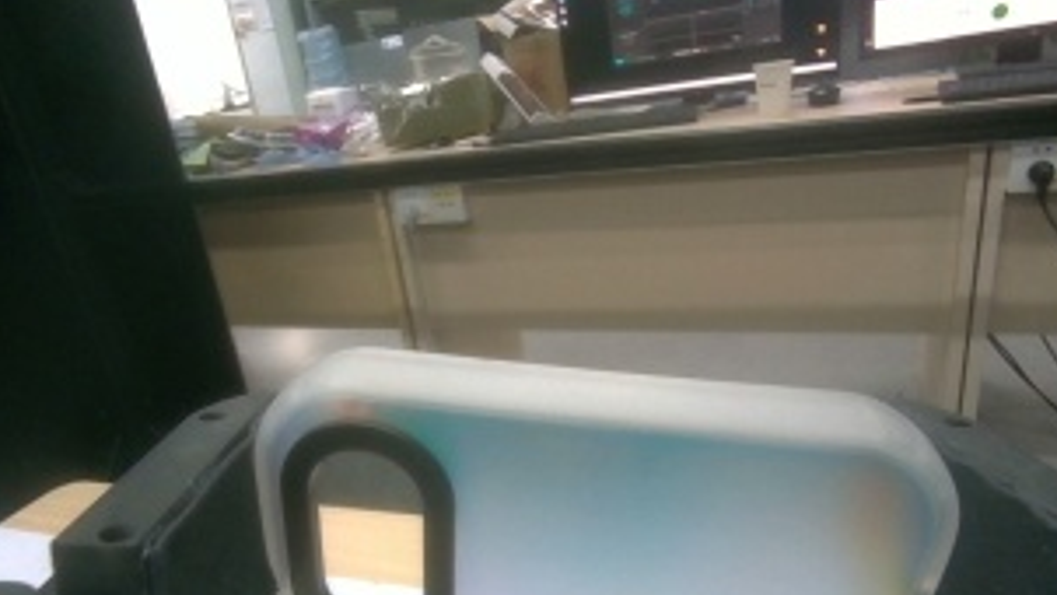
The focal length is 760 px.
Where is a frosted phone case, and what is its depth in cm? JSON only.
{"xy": [687, 533], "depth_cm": 7.8}
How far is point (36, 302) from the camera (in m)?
1.461
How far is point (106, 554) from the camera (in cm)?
6.8
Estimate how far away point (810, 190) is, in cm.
145.9
